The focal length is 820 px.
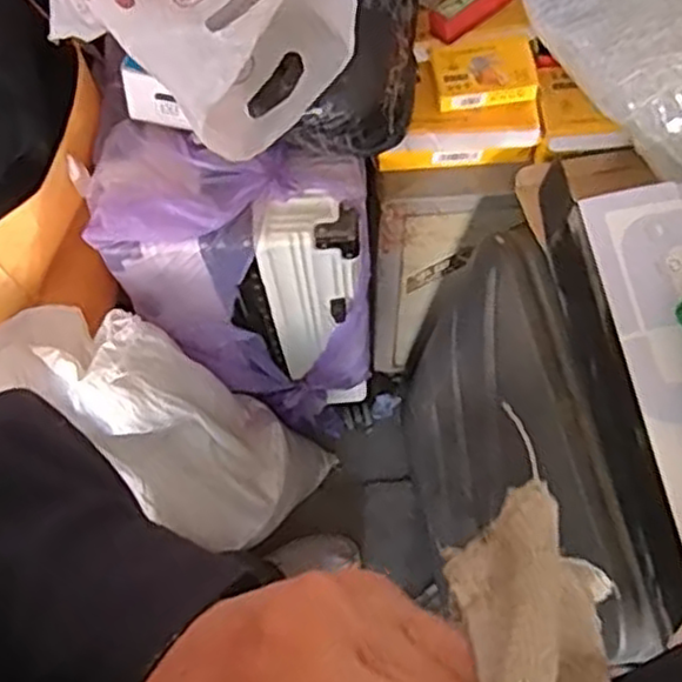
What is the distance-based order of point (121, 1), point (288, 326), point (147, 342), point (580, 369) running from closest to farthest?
point (121, 1)
point (580, 369)
point (147, 342)
point (288, 326)

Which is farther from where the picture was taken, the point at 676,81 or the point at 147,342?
the point at 147,342

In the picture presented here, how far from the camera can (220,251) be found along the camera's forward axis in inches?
30.75

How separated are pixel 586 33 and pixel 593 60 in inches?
1.10

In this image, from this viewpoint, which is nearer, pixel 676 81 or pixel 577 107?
pixel 676 81

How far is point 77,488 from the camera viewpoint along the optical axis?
29.5cm

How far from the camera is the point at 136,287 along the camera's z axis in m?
0.83

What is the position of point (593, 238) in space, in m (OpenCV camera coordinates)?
(0.200, -0.083, 0.656)

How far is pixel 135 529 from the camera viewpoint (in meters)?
0.30

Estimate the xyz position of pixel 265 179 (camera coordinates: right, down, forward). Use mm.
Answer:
(-73, -156, 778)

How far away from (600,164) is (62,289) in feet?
1.86

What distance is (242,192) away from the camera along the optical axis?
2.522 ft

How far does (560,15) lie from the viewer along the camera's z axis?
28.12 inches

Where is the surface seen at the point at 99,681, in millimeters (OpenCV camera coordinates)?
(-76, 106, 258)

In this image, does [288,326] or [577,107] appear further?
[288,326]

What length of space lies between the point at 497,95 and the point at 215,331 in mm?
399

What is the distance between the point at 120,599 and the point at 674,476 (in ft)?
1.55

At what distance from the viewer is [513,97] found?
2.513 feet

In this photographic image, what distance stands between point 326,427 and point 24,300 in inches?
23.53

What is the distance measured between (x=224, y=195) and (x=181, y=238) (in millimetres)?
57

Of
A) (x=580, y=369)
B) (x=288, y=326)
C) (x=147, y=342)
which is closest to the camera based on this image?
(x=580, y=369)

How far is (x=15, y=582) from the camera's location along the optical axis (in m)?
0.26

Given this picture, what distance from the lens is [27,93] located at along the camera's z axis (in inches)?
28.27
